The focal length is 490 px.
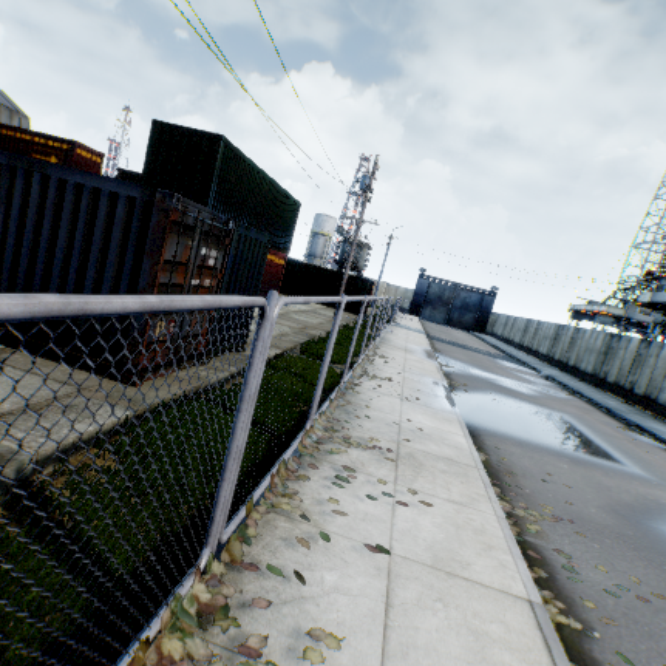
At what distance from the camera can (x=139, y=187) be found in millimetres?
7342

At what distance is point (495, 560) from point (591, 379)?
30991 millimetres

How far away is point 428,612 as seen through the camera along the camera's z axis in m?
3.96

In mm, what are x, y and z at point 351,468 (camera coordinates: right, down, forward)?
(234, 1802, 6434)

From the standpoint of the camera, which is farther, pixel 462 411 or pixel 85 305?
pixel 462 411

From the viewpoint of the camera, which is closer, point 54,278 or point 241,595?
point 241,595

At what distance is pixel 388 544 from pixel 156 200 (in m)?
5.68

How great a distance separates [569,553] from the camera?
249 inches

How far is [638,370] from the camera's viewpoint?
26792 millimetres

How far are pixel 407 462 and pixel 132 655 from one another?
545 centimetres

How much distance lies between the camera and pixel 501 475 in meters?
8.85

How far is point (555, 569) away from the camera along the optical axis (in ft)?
19.0

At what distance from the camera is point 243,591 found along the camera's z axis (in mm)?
3588

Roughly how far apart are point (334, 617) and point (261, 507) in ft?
4.59

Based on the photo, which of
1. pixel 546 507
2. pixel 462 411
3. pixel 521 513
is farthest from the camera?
pixel 462 411

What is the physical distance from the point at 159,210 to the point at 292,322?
15.4 metres

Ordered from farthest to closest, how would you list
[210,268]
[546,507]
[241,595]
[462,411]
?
[462,411] > [210,268] > [546,507] > [241,595]

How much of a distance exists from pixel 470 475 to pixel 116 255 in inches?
254

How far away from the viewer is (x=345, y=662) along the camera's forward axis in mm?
3177

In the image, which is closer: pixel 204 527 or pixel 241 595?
pixel 241 595

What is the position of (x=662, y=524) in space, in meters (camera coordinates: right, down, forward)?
(5.59, 3.29, 8.53)

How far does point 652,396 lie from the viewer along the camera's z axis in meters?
24.6

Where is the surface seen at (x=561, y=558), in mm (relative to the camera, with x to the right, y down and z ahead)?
(2824, 2810, 6126)
